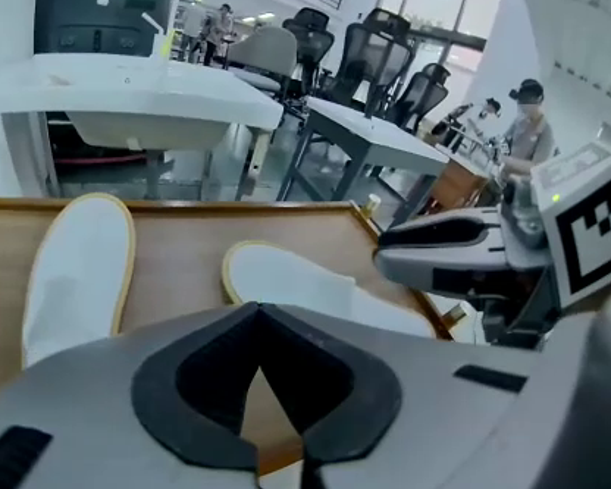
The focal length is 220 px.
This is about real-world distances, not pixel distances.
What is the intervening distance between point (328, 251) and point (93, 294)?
0.292m

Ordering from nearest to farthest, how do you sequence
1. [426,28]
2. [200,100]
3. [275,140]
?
[200,100], [275,140], [426,28]

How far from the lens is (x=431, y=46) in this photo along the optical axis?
138.52 inches

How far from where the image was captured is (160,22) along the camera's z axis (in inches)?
17.27

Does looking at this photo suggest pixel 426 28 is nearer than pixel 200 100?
No

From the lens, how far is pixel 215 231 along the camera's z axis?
267mm

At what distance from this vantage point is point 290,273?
0.256 metres

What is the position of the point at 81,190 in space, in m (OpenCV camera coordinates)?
(-0.875, -0.177, 0.579)

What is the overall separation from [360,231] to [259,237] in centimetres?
18.9

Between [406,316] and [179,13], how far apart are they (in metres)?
6.296

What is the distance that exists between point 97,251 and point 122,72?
596mm

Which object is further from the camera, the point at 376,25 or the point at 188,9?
the point at 188,9

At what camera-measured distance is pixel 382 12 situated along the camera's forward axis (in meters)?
0.965

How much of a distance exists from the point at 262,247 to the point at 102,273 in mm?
176

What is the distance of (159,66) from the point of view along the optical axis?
41.7 centimetres

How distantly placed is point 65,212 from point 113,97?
20.6 cm

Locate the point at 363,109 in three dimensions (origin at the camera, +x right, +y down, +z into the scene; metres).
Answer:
(0.469, -0.965, 1.461)

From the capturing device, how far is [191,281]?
0.709ft

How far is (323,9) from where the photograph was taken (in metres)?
3.858

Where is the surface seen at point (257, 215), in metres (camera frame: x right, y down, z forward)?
(-0.069, -0.042, 0.319)

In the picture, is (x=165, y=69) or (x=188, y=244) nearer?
(x=188, y=244)

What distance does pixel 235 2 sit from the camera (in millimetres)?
3090

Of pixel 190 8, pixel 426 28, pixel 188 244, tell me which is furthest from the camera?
pixel 426 28
